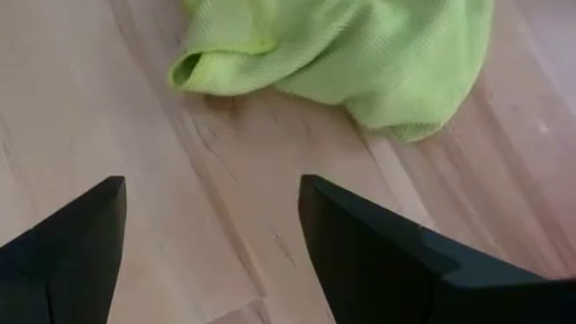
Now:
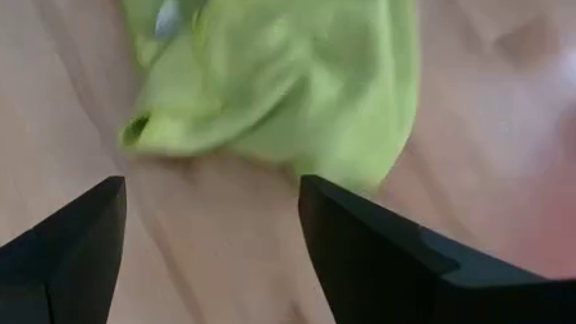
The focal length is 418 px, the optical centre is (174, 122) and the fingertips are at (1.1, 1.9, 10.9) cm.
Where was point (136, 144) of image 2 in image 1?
[184, 86]
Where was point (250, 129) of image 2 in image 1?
[304, 68]
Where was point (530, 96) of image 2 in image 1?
out of view
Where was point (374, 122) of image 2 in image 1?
[442, 57]
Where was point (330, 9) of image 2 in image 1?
out of view
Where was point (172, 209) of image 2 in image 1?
[220, 150]
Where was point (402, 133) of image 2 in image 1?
[472, 70]
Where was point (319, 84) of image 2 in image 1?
[380, 18]
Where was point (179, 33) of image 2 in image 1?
out of view
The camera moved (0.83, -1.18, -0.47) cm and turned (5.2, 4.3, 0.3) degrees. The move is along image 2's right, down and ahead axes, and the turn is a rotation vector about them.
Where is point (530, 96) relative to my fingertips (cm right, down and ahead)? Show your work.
Same point in image 1: out of view, so can't triangulate
Depth by eye: about 23.4 cm
Right of the camera: about 20.2 cm
Down from the camera: about -1.4 cm
Offset = (right, down, depth) - fingertips = (20.2, -1.4, 23.4) - (1.1, 1.9, 10.9) = (19.1, -3.3, 12.5) cm
Between the fingers? no
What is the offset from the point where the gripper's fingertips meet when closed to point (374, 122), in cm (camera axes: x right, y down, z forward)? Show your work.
Same point in image 1: (442, 57)
Lens distortion: small
Without the rotation = (442, 57) rotated by (-5.2, -4.3, -0.3) degrees = (397, 96)
Shift in y = 96 - 122 = -26 px
Pixels from centre = 96 - 122 = -26 px
Depth = (focal length * move down - pixels from centre * move ahead) / shift = (418 * (-1.18) - (-26) * (-0.47)) / (-26) = (-493.24 - 12.22) / (-26) = -505.46 / (-26) = 19.4 cm
Right of the camera = (x - centre x) * depth / focal length = (374 - 174) * 19.4 / 418 = 9.3 cm
Down from the camera = (y - centre y) * depth / focal length = (122 - 122) * 19.4 / 418 = 0.0 cm
Offset = (right, down, depth) - fingertips = (9.3, 0.0, 19.4) - (1.1, 1.9, 10.9) = (8.2, -1.9, 8.5) cm
Between the fingers? no
